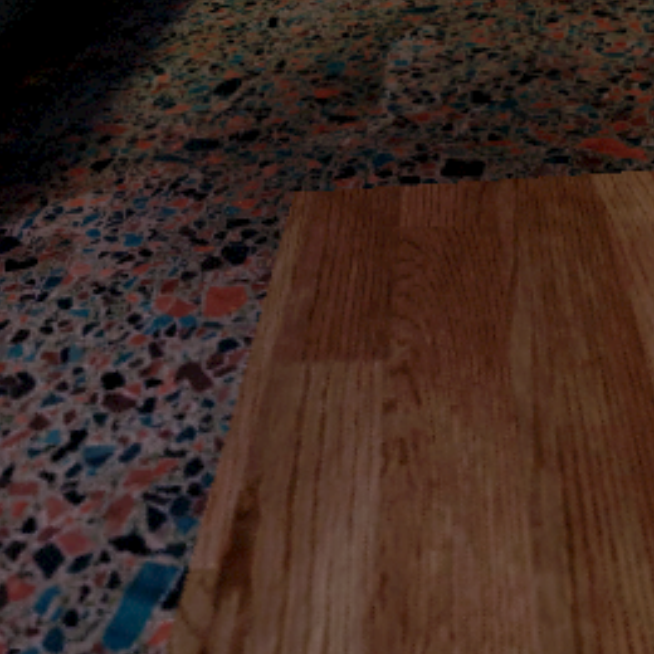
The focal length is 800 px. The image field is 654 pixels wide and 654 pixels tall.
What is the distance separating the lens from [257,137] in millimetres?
1027

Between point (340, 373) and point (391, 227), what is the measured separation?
219mm

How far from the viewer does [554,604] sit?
478 mm

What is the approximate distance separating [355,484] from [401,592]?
3.6 inches

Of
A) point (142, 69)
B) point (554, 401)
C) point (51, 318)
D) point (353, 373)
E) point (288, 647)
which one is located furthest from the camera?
point (142, 69)

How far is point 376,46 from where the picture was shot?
1217 mm

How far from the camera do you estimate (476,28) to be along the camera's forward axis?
1218 mm

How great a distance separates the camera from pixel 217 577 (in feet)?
1.73

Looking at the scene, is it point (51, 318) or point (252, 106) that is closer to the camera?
point (51, 318)

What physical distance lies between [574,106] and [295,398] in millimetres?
566

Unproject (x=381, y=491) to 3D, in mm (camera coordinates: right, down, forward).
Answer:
(38, 114, 561)

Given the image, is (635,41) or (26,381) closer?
(26,381)

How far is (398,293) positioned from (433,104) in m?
0.40

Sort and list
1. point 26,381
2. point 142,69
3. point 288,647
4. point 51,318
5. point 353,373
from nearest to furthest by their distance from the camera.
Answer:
point 288,647 → point 353,373 → point 26,381 → point 51,318 → point 142,69

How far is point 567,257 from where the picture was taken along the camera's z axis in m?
0.74

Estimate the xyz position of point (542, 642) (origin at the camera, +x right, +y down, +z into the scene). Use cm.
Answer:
(12, 18, 46)

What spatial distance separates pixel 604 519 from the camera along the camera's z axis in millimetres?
519

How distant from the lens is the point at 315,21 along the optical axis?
134 centimetres

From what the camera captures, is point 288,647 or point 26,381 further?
point 26,381

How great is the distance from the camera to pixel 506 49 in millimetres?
1141

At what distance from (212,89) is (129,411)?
660 millimetres

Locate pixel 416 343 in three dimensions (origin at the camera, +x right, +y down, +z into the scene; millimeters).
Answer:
(76, 13, 677)

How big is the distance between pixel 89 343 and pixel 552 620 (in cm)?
47
